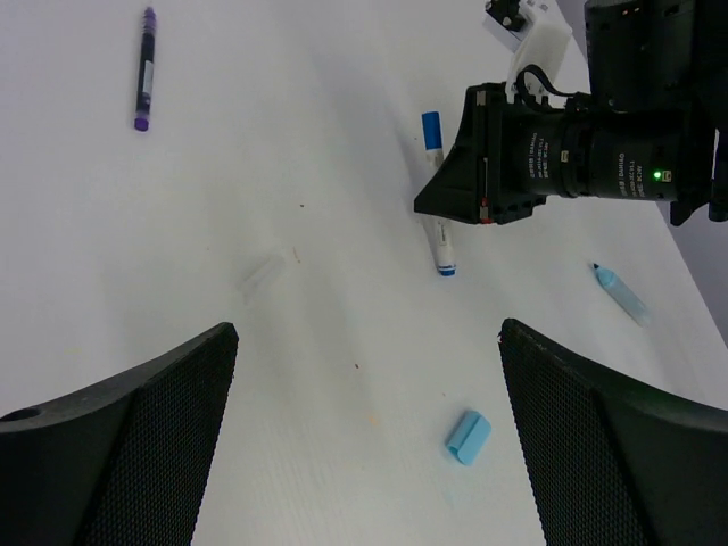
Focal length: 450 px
Which object lies further away from the lens, the spot at (374,443) or the spot at (1,319)?

the spot at (374,443)

Is the spot at (466,272) in excess of 34 inches from the lens?

no

From the spot at (521,189), how far is the spot at (61,38)?

13.9 inches

Depth of the spot at (520,514) from the viewer?

14.5 inches

